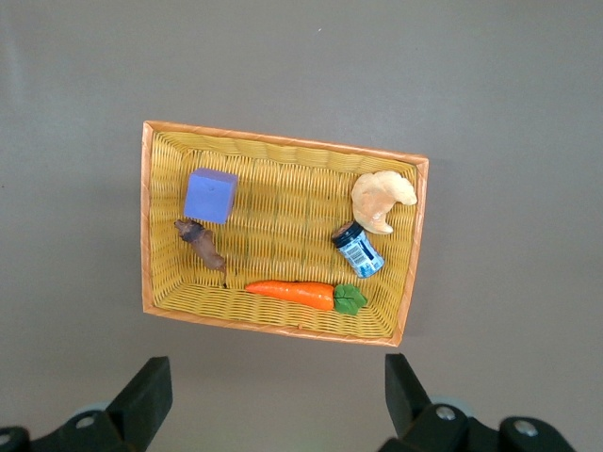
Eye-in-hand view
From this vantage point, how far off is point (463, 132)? approximately 0.548 m
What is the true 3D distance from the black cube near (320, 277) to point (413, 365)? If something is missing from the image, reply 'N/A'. N/A
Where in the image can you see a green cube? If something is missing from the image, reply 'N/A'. N/A
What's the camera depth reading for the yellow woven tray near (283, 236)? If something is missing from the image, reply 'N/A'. approximately 0.580 m
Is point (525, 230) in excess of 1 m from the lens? nope
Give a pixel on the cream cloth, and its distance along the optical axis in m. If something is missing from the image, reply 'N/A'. N/A
